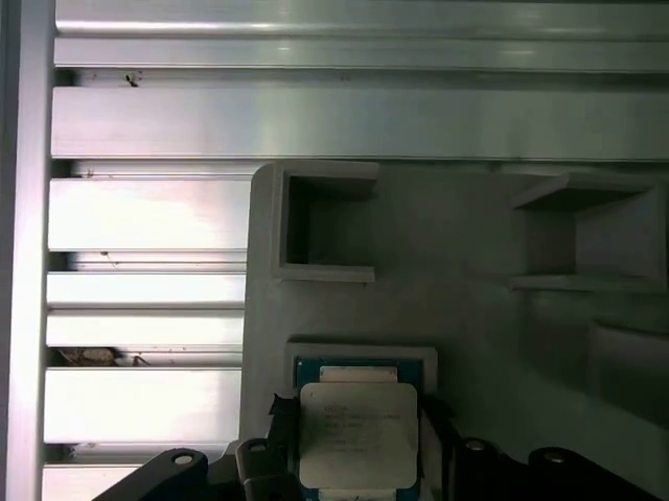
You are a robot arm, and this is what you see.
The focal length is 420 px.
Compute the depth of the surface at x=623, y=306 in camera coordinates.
Approx. 0.169 m.
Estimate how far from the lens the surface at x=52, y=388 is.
Approx. 0.170 m.
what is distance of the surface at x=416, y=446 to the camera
Approx. 0.148 m.
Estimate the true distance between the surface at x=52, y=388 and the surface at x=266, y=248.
Approx. 0.107 m.
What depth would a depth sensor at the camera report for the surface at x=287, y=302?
Approx. 0.166 m.
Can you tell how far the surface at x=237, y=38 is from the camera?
Approx. 0.178 m.
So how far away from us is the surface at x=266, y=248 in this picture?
Approx. 0.167 m.
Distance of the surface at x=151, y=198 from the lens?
Approx. 0.173 m.
